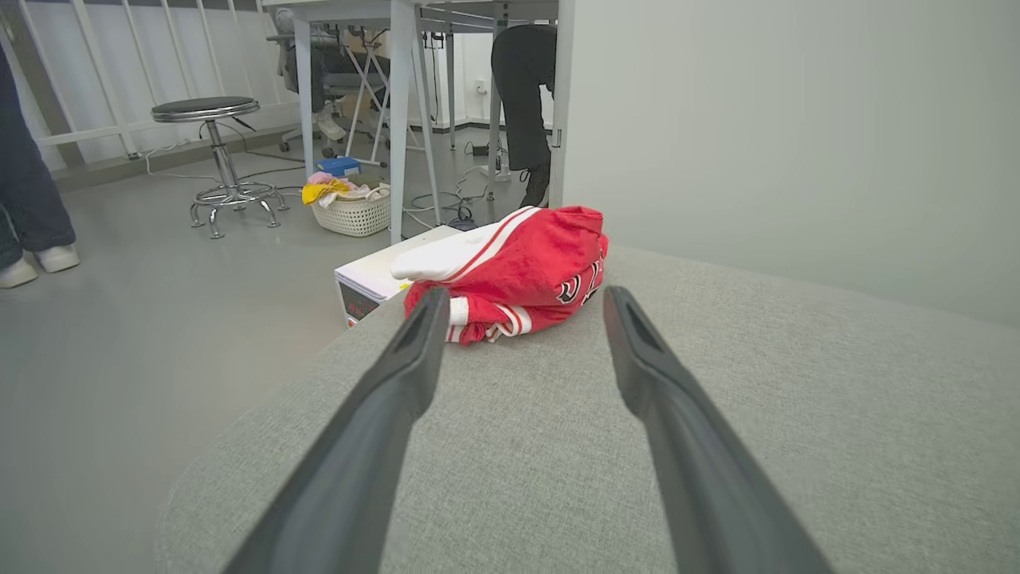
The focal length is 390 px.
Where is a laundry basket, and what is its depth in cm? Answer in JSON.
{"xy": [351, 208], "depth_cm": 132.1}
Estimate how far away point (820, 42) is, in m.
0.500
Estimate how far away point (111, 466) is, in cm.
64.4
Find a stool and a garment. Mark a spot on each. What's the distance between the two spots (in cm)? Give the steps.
Stool: pixel (206, 105), depth ≈ 124.3 cm
Garment: pixel (518, 272), depth ≈ 31.0 cm
Offset in the image plane ≈ 115.0 cm
Depth offset = 124.3 - 31.0 = 93.3 cm
Total distance = √(offset in the image plane² + depth offset²) = √(115.0² + 93.3²) = 148.1 cm
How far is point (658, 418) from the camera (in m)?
0.072
